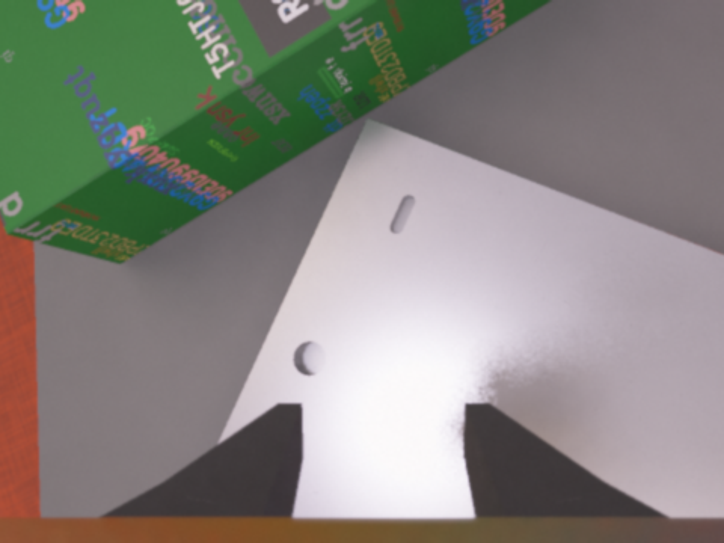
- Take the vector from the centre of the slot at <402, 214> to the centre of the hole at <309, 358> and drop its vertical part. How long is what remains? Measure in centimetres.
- 7 centimeters
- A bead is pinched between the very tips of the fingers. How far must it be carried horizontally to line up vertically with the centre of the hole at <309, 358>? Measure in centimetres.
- 6 centimeters
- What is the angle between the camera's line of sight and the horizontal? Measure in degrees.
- 74°
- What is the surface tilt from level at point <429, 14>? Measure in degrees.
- 90°
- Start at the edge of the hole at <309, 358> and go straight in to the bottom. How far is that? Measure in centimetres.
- 1 centimeter
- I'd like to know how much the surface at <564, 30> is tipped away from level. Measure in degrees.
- 0°
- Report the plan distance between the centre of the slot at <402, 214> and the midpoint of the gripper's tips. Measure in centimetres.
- 7 centimeters
